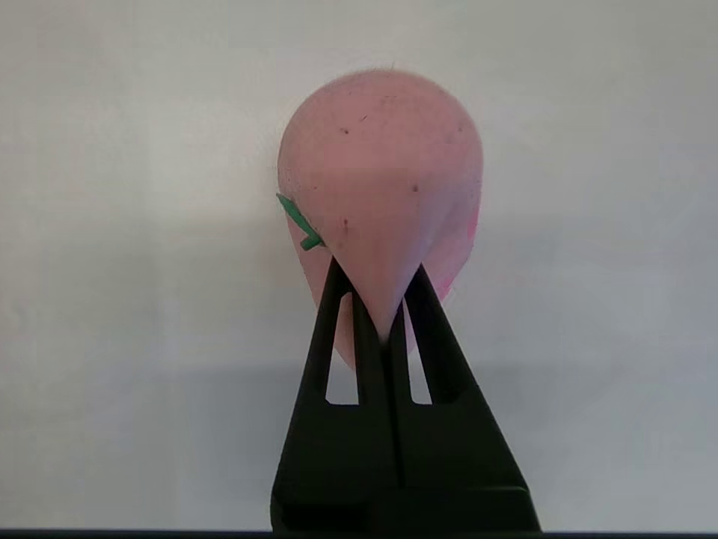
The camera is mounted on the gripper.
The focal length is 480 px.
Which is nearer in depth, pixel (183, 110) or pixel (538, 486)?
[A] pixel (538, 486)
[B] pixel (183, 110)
[B] pixel (183, 110)
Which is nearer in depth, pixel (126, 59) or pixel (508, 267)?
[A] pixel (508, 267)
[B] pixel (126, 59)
[B] pixel (126, 59)
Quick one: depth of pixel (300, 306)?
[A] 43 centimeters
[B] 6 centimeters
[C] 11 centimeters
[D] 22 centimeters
[D] 22 centimeters
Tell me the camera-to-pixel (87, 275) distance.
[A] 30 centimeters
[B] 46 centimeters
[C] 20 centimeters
[C] 20 centimeters
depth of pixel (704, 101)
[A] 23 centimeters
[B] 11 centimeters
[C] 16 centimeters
[A] 23 centimeters
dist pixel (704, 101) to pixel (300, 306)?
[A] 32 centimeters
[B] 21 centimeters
[B] 21 centimeters
